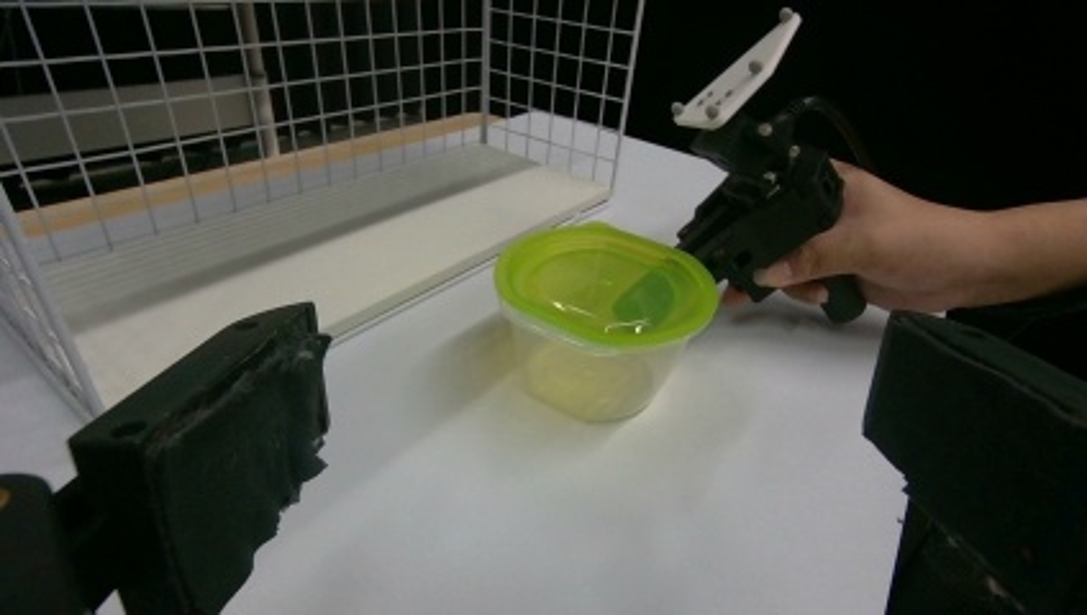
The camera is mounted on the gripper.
Query: Compared to 4cm, is the container located at <606, 295> wider?
Result: Yep.
Query: How much distance separates the camera from the container located at <606, 295> (centimeters)?
Result: 30.2cm.
